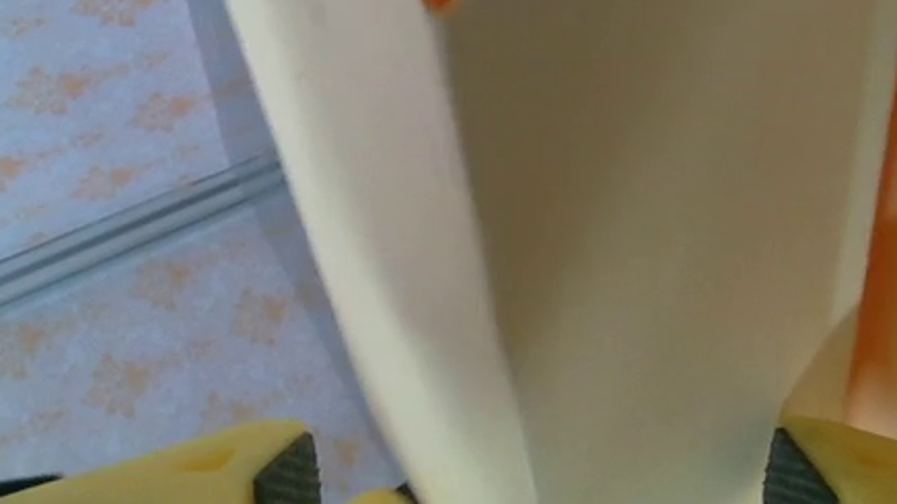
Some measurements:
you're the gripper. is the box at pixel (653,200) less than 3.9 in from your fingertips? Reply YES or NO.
YES.

